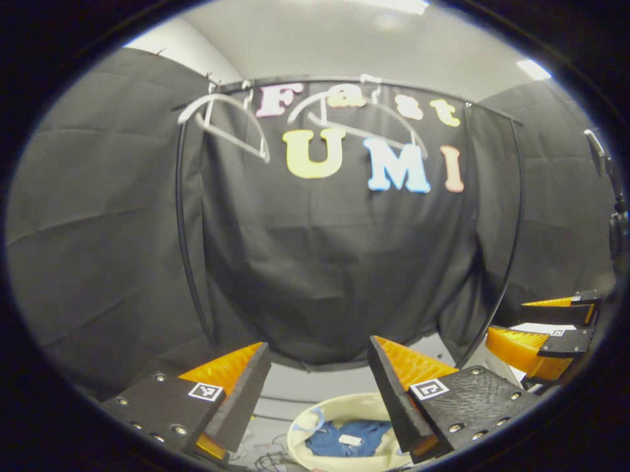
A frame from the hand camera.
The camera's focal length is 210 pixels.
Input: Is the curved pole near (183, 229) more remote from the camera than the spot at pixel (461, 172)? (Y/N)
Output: N
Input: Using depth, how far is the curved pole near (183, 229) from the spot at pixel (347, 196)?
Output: about 71.3 centimetres
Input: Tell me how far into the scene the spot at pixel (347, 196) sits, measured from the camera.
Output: about 94.9 centimetres
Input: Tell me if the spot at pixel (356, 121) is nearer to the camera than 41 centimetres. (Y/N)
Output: N
